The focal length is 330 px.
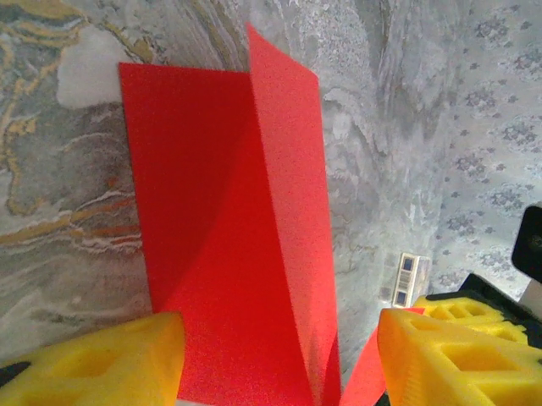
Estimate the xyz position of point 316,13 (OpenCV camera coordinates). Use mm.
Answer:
(18, -83, 144)

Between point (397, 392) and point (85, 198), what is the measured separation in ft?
0.285

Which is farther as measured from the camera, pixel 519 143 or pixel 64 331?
pixel 519 143

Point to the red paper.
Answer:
(238, 255)

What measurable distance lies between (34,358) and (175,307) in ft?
0.112

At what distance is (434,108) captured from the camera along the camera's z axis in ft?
1.290

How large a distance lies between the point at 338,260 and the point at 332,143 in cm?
7.6

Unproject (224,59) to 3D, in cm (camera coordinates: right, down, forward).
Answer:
(-1.6, -4.5, 10.4)

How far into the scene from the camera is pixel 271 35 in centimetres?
12.1

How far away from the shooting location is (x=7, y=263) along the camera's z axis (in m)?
0.064

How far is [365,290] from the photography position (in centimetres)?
27.1

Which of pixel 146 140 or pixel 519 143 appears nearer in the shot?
pixel 146 140

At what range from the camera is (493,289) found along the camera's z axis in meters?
0.203

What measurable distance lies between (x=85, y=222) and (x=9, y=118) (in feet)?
0.084

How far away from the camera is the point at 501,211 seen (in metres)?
0.586

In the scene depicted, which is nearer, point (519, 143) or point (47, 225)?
point (47, 225)

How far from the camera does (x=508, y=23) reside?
1.771 feet

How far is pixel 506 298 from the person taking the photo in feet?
0.637
